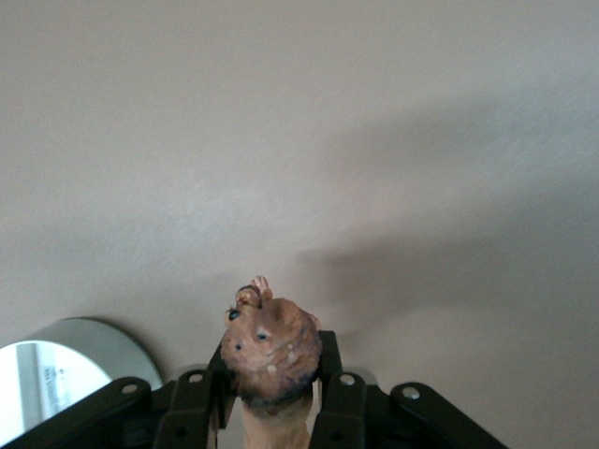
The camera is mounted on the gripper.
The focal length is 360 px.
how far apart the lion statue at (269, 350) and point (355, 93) 15.9 cm
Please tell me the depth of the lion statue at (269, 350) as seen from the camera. 10.8 cm
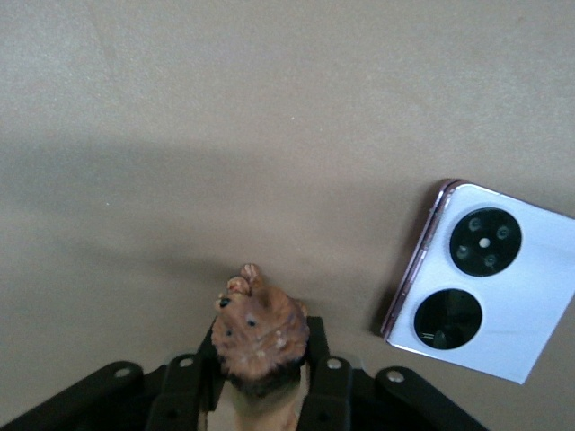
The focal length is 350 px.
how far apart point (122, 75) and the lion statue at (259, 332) 12.6 cm
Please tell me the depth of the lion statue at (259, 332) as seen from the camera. 11.2 cm
